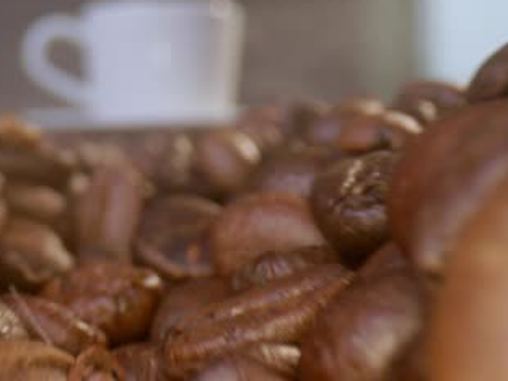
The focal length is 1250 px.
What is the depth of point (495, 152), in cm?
23.2
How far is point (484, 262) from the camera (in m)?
0.223
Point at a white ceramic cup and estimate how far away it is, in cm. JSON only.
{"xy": [144, 56], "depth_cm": 47.7}
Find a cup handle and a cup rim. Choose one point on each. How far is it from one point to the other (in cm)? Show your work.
Cup handle: at (43, 59), depth ~ 51.2 cm
Cup rim: at (166, 2), depth ~ 47.3 cm
Gap across the image ~ 5.4 cm
Depth gap = 51.2 - 47.3 = 3.9 cm
Total distance = sqrt(gap across the image**2 + depth gap**2) = sqrt(5.4**2 + 3.9**2) = 6.7 cm
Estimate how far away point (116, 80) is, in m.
0.483
